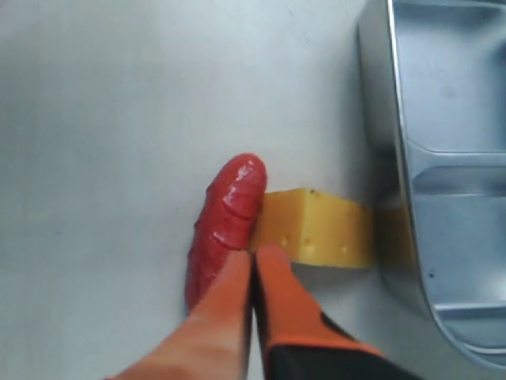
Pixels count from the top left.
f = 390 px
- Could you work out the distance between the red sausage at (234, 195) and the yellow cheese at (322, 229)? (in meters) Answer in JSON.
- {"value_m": 0.05}
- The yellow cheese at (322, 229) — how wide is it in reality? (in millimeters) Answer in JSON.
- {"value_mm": 33}
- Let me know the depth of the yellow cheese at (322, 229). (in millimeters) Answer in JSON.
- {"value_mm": 181}
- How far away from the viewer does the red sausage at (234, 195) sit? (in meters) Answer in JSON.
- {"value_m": 0.19}
